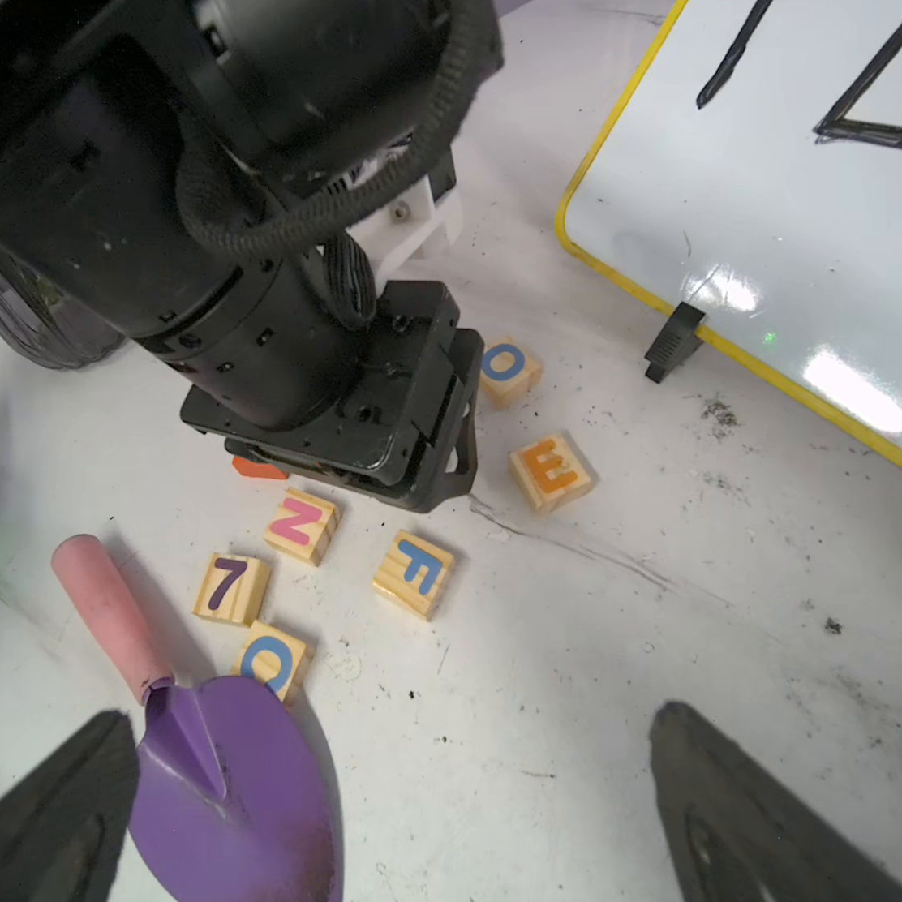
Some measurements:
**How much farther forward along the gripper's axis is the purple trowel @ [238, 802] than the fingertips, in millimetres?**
~69 millimetres.

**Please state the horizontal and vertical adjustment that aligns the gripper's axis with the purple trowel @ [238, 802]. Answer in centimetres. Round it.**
Left 6 centimetres, then down 13 centimetres.

